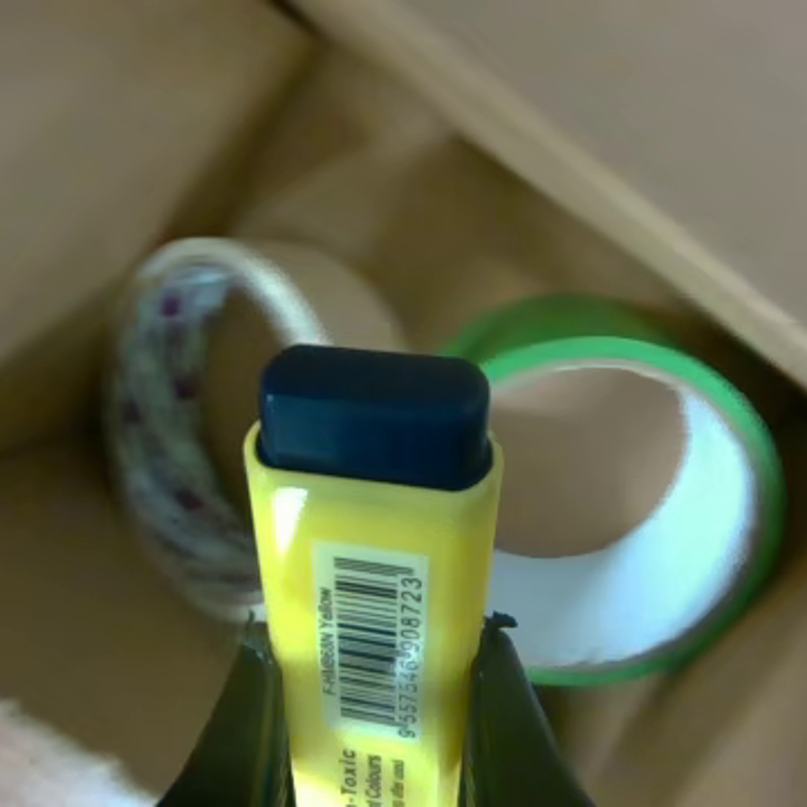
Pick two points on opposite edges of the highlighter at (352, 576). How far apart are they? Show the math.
True size ≈ 2.3 cm
Edge pixels: (261, 576), (487, 576)
Size in pixels = 487 - 261 = 226 px
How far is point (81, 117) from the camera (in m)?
0.129
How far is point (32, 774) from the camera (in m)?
0.277
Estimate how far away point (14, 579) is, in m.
0.158
